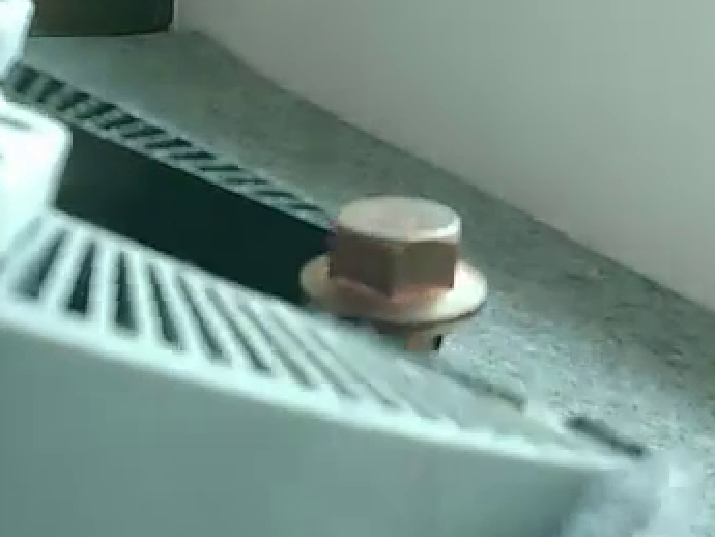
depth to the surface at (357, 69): 64.4 centimeters
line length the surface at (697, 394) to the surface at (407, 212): 35.1 centimeters
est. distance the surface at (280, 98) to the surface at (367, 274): 59.0 centimeters
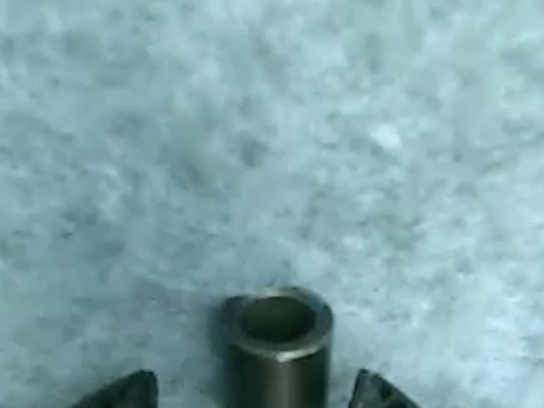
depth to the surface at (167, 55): 9.7 centimeters
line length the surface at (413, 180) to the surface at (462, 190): 0.8 centimeters
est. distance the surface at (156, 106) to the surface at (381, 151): 3.3 centimeters
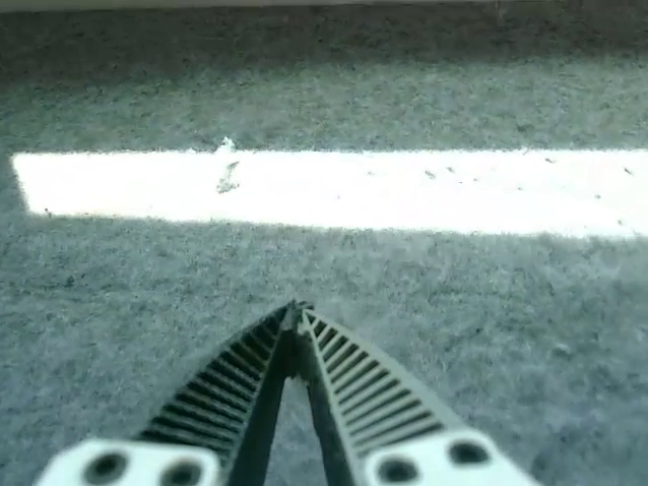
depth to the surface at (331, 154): 28.0 centimeters
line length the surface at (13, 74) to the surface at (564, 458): 42.8 centimeters
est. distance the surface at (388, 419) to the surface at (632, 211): 22.4 centimeters
